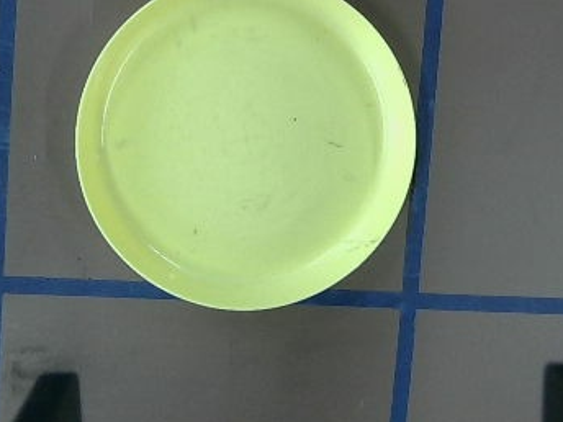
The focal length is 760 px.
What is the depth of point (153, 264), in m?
0.419
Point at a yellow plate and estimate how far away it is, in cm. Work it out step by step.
Location: (247, 128)
Opposite edges: (125, 260), (365, 20)
Apparent size = sqrt((365 - 125)^2 + (260 - 20)^2) = 339 px
Real size: about 18.6 cm
Depth = focal length * real size / apparent size = 760 * 18.6 / 339 = 41.7 cm
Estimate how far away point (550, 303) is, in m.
0.455
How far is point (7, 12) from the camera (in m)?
0.409
